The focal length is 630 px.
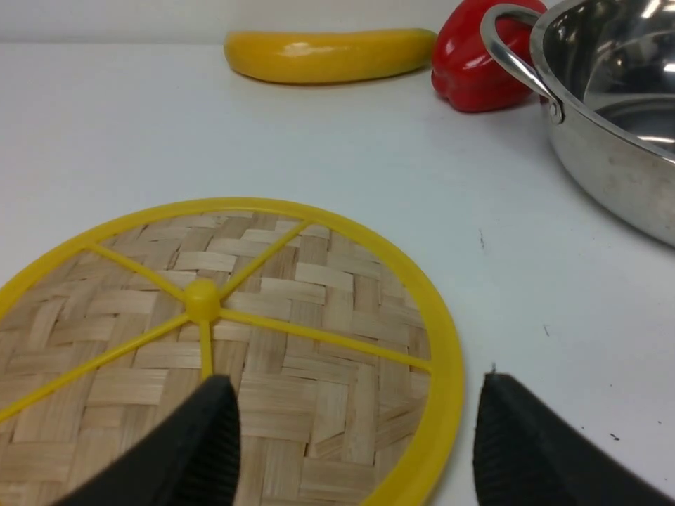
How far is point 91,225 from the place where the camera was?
356 mm

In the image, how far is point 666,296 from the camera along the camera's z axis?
329 mm

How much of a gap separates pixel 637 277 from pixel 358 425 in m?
0.189

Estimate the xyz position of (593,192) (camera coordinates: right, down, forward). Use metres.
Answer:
(0.148, -0.035, 0.367)

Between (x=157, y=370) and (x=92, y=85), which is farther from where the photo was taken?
(x=92, y=85)

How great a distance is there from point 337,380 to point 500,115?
0.287 metres

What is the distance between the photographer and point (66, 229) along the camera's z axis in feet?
1.157

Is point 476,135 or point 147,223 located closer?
point 147,223

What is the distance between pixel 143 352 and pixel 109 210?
0.139 meters

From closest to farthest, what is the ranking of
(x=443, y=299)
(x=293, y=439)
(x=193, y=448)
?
(x=193, y=448)
(x=293, y=439)
(x=443, y=299)

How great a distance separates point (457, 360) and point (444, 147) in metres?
0.194

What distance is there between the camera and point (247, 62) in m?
0.478

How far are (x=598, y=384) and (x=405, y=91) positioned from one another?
0.281m

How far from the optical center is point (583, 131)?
0.336m

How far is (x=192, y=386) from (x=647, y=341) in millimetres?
214

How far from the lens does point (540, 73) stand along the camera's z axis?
345 mm

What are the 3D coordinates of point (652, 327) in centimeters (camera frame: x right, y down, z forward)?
(15.5, 3.7, 31.3)

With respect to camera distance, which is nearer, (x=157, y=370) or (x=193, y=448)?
(x=193, y=448)

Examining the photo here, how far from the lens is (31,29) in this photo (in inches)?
20.55

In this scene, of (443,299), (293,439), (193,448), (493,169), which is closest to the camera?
(193,448)

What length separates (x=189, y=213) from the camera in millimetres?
346

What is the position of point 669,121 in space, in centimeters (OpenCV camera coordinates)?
(22.9, -9.1, 43.8)

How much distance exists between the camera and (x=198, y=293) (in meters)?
0.267
